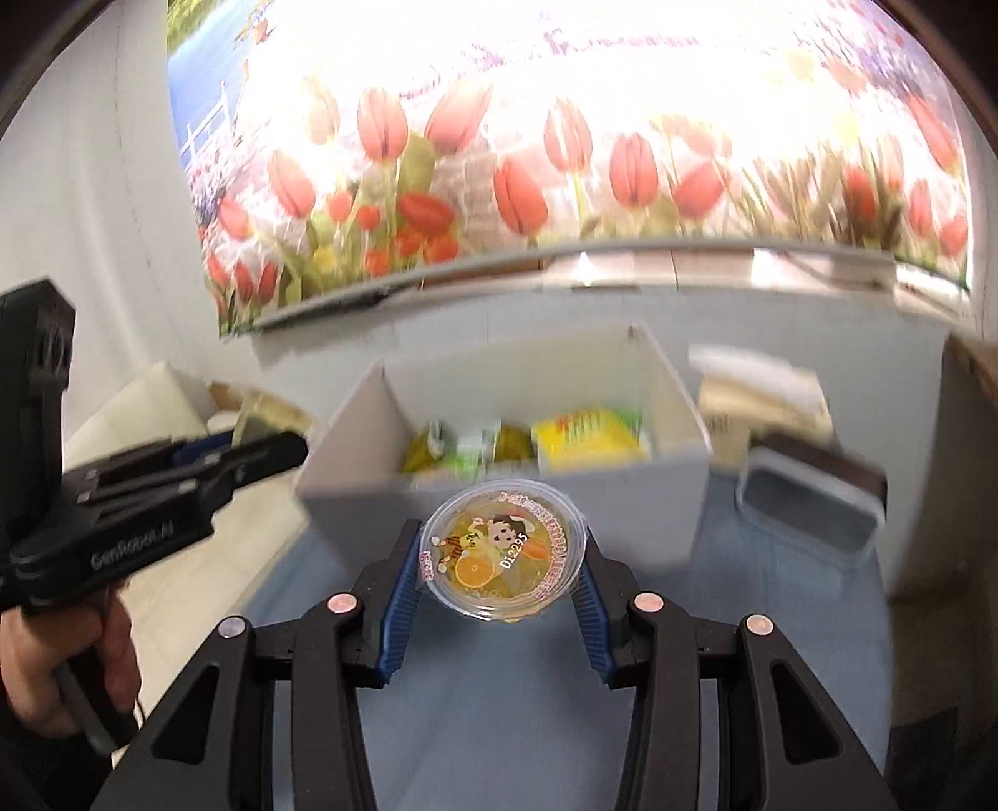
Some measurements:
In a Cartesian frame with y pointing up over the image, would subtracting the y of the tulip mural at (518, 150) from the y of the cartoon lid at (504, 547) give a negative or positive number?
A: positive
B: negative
B
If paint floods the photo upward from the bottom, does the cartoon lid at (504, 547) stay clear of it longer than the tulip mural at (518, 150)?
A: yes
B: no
B
